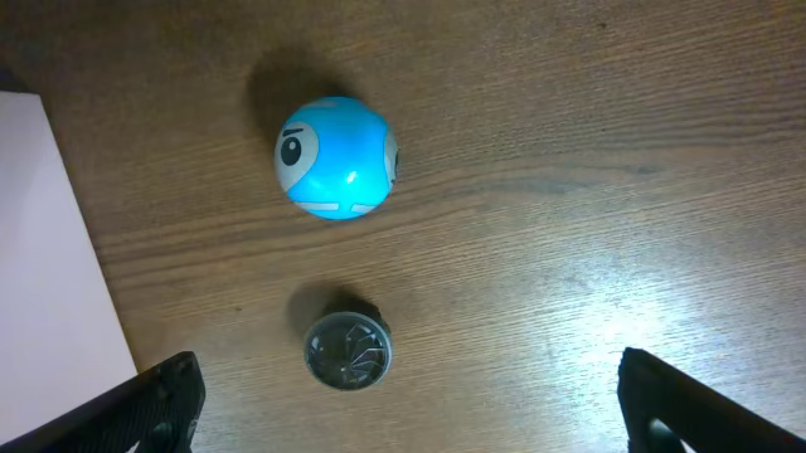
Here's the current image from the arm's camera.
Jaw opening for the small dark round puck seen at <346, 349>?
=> 50 mm
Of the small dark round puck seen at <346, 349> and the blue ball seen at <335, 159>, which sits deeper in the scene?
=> the small dark round puck
